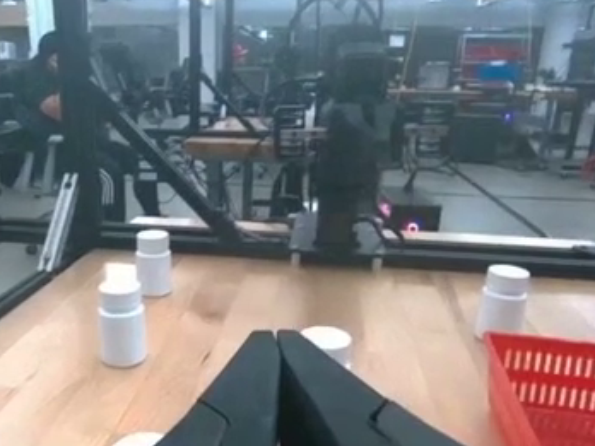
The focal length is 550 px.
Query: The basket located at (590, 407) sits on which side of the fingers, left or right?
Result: right
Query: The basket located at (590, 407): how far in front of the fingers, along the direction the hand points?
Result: 25.5 cm
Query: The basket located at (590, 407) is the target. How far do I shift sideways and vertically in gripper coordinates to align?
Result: right by 26.6 cm, then down by 18.5 cm
